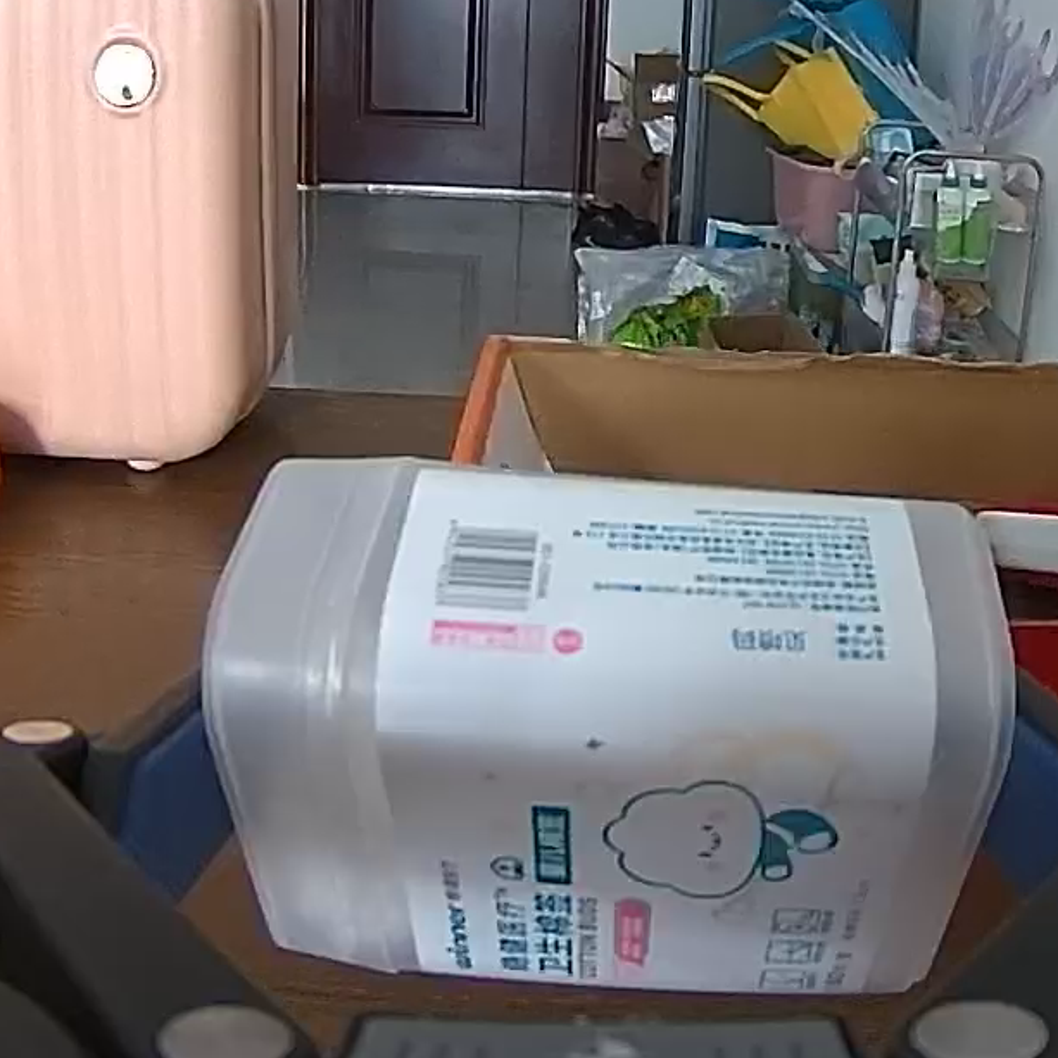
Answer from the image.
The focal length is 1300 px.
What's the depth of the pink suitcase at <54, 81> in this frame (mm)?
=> approx. 476 millimeters
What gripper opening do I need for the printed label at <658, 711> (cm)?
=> approx. 5.2 centimeters
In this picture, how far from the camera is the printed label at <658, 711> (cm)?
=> approx. 11.6 centimeters
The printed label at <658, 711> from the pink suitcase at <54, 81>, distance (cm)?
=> approx. 44.8 centimeters
